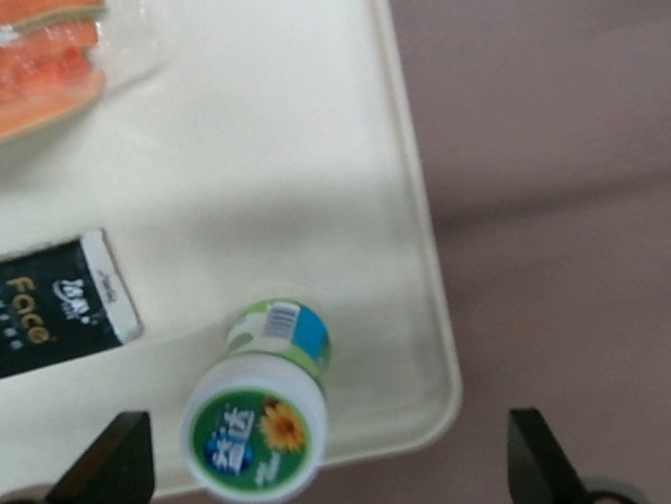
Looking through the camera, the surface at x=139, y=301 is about 30.9 centimetres away.
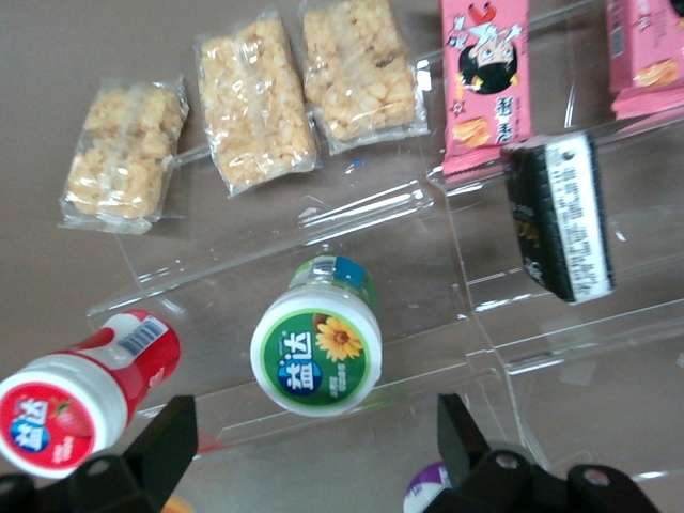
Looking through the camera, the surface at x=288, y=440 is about 23.6 centimetres away.
